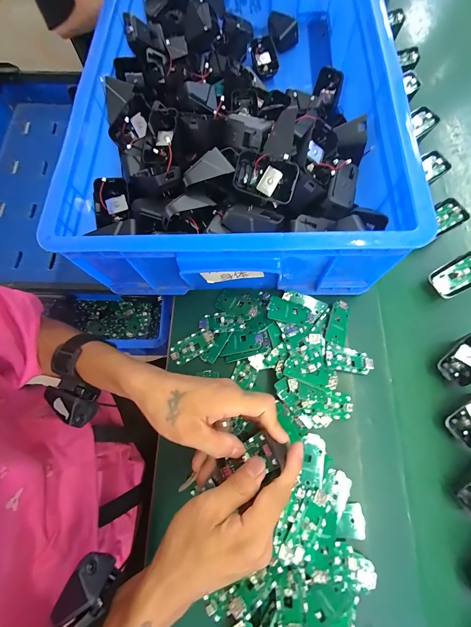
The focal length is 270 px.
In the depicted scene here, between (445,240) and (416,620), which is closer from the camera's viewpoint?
(416,620)

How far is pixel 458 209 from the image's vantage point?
397 millimetres

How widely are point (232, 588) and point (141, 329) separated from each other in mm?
536

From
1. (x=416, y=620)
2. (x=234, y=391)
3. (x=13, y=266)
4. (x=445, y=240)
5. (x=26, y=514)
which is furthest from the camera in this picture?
(x=13, y=266)

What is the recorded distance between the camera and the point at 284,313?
0.35 m

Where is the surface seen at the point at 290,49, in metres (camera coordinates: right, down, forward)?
(0.114, -0.543, 0.551)

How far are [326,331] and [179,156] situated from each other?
1.025 ft

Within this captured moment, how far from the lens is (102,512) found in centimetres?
37.6

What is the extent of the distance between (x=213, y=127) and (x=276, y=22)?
39.5cm

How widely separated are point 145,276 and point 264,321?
17.2 cm

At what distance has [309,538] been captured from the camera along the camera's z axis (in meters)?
0.28

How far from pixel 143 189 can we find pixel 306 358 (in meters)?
0.28

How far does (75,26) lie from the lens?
680mm

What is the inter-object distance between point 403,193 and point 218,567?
36.8 centimetres

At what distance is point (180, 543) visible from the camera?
20.7 centimetres

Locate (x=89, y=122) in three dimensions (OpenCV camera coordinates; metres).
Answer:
(-0.191, -0.249, 0.349)

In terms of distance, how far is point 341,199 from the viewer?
325 mm

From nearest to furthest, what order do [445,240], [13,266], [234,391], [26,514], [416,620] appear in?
[234,391] < [416,620] < [26,514] < [445,240] < [13,266]

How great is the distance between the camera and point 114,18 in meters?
0.40

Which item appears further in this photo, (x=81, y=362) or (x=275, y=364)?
(x=275, y=364)

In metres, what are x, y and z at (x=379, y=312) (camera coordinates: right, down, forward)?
(0.205, -0.002, 0.381)

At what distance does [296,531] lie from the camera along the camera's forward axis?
282 millimetres
